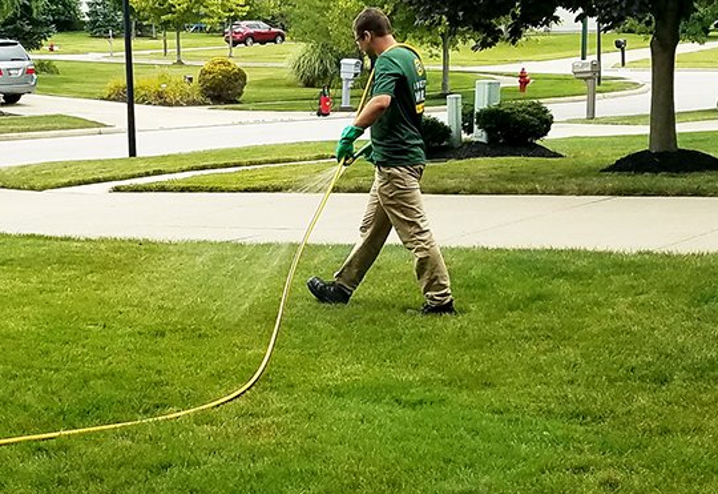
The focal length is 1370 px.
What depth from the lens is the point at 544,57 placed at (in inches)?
2691

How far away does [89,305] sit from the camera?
8224 millimetres

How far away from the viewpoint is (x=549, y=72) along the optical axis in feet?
176

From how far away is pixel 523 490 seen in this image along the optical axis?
478cm

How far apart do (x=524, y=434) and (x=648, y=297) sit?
266cm

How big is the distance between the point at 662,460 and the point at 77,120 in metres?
27.5

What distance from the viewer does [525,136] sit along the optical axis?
19.2 metres

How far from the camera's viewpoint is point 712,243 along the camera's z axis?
32.8 ft

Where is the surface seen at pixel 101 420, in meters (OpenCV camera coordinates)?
(-1.10, 0.74, 5.79)

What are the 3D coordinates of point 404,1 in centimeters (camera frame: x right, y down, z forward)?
(52, -282, 1580)

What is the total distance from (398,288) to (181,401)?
110 inches

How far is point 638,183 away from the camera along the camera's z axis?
14.0 metres

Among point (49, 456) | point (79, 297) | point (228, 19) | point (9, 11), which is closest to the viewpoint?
point (49, 456)

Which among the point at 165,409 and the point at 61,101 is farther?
the point at 61,101

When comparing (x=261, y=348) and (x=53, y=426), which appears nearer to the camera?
(x=53, y=426)

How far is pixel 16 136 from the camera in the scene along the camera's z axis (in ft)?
92.3

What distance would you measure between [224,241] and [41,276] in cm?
191

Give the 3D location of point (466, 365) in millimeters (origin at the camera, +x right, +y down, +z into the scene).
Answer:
(509, 566, 6579)

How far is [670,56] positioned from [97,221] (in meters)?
6.95

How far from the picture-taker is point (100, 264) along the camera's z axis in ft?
32.3

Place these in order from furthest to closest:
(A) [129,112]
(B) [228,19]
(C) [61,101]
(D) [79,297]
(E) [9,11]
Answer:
(B) [228,19] → (E) [9,11] → (C) [61,101] → (A) [129,112] → (D) [79,297]

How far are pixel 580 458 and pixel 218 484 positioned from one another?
53.0 inches
